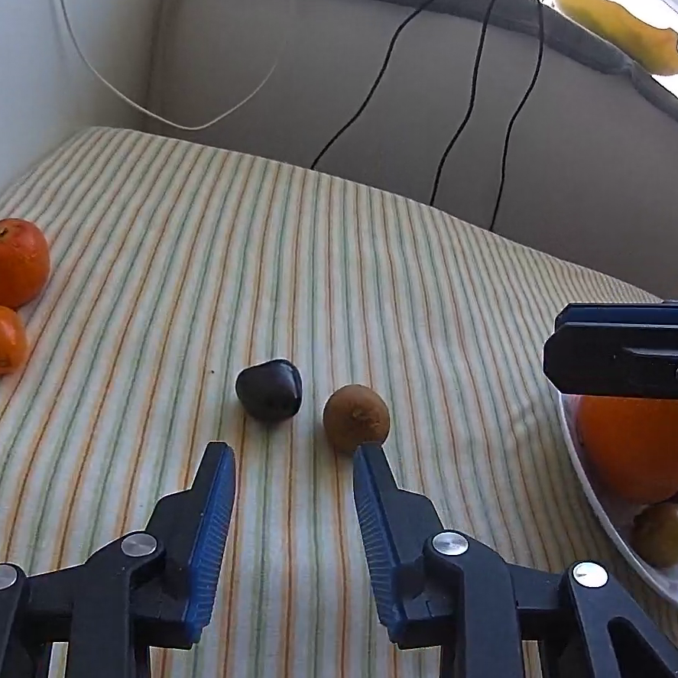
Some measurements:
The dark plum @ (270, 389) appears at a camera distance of 6.7 in.
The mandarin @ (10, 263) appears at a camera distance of 6.6 in.
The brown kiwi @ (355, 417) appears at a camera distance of 6.6 in.
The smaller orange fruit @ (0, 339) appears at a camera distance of 6.0 in.
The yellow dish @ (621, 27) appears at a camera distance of 13.3 in.
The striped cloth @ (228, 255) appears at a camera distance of 9.5 in.
